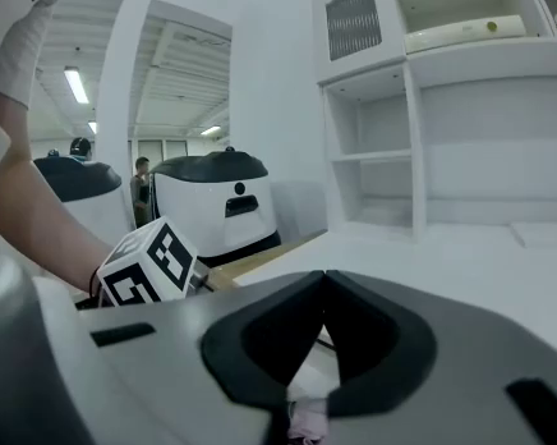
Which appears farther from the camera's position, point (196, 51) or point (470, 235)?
point (196, 51)

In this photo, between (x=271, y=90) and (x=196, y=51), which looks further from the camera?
(x=196, y=51)

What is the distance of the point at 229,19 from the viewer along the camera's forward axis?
1.14m

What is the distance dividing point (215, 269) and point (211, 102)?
12.150ft

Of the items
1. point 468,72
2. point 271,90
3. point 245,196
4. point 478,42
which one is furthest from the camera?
point 271,90

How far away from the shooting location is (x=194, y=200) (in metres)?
0.73

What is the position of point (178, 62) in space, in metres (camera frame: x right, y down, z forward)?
(-1.355, -1.838, 1.820)

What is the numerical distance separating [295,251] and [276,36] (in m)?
1.26

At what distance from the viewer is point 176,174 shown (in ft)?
2.39

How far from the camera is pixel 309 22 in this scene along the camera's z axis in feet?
2.22

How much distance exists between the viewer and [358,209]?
2.434ft

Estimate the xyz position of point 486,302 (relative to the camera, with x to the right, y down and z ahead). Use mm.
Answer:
(306, 150, 197)

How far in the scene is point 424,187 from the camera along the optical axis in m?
0.44

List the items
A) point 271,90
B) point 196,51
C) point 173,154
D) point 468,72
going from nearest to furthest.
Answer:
point 468,72
point 271,90
point 196,51
point 173,154

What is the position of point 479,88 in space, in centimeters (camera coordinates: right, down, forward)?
(63.4, -40.0, 30.9)

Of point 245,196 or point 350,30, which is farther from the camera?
point 245,196

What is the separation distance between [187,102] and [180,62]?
4.615ft

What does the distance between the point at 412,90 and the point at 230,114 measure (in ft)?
4.65

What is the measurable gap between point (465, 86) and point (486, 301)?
2.155 feet

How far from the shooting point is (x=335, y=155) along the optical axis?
56.8 cm

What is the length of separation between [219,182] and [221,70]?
2426 millimetres

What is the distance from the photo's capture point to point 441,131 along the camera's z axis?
18.13 inches

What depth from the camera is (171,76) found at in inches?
83.06
